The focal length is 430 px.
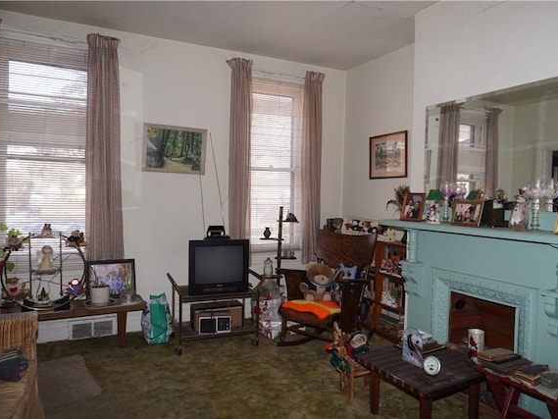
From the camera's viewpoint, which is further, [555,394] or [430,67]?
[430,67]

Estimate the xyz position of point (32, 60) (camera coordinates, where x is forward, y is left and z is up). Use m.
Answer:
(3.81, 2.13, 1.29)

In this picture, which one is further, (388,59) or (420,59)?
(388,59)

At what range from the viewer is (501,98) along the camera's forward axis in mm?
2825

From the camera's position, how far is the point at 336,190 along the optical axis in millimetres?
5235

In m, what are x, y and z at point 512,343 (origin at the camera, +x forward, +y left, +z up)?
(3.07, -1.67, -0.96)

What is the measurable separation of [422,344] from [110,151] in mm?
3076

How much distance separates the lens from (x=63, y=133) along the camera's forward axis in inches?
155

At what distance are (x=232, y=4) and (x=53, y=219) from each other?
2.44 m

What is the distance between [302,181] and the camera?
193 inches

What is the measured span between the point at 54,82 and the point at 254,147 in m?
1.98

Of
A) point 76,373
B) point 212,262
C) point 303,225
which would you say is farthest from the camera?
point 303,225

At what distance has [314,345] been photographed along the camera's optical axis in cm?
390

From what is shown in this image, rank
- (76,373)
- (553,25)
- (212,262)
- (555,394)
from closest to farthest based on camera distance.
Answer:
(555,394) → (553,25) → (76,373) → (212,262)

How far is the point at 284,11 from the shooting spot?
3.55 meters

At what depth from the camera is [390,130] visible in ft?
14.7

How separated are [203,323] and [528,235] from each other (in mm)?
2678

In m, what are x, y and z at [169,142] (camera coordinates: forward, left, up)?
(4.32, 1.09, 0.66)

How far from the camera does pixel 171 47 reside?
4324 mm

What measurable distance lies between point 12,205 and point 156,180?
4.04ft

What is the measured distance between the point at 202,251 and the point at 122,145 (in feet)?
4.25

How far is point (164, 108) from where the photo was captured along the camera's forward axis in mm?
4318

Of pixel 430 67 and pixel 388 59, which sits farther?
pixel 388 59
